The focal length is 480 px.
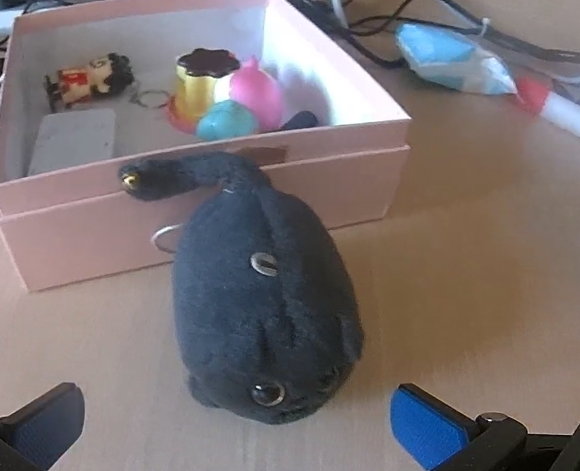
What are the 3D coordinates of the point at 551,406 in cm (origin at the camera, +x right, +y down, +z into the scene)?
(13.5, 8.2, 20.8)

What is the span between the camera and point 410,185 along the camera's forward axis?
0.303 m

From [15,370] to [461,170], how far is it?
29.9cm

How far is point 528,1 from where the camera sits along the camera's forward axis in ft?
1.432

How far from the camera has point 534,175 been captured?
0.341 meters

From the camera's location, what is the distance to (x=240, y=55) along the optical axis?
36.4cm

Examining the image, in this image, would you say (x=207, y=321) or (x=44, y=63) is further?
(x=44, y=63)

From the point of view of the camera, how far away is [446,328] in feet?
0.759

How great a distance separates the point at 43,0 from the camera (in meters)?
0.383

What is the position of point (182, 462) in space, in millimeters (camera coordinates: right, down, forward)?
(-40, 87, 168)

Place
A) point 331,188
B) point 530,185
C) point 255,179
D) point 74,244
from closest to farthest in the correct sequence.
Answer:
point 255,179 → point 74,244 → point 331,188 → point 530,185

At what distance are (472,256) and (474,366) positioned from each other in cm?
7.3

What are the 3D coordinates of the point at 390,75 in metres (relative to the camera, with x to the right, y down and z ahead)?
(0.091, -0.142, 0.406)

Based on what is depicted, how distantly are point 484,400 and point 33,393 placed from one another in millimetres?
203

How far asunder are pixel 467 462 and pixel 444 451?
27 mm

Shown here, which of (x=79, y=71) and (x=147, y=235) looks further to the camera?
(x=79, y=71)

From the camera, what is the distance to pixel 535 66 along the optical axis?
1.584 feet

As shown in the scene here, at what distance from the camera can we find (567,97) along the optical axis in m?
0.443

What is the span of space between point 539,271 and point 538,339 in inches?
2.06

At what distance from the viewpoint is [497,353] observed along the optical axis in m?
0.226

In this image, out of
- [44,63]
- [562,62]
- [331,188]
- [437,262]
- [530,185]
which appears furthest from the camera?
[562,62]

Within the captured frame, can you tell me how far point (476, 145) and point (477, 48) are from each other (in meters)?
0.096

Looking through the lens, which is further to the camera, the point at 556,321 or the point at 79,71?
the point at 79,71
